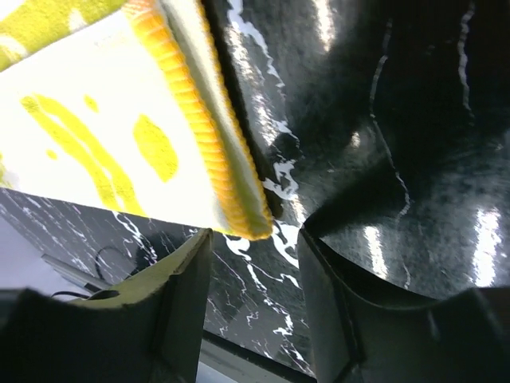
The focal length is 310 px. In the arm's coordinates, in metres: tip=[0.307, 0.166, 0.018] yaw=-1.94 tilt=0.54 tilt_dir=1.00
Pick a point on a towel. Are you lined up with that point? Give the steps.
Towel: pixel (119, 123)
Going straight down, the gripper lands at: (254, 235)
Offset right in the picture ≈ -0.081 m
Offset up in the picture ≈ 0.035 m
Picture right, in the arm's axes = (cos(yaw), sin(yaw)) = (cos(-1.94), sin(-1.94)) = (-0.361, -0.933)
Picture up, in the arm's axes = (-sin(yaw), cos(yaw)) = (0.933, -0.361)
Move = offset right · picture right + offset up · picture up = -0.081 · (-0.361, -0.933) + 0.035 · (0.933, -0.361) = (0.062, 0.063) m
Target = tip + move = (0.307, 0.166) + (0.062, 0.063) = (0.369, 0.229) m
Distance to move = √(0.062² + 0.063²) = 0.088 m
Lined up (within 0.02 m)? 0.088 ≥ 0.02, so no
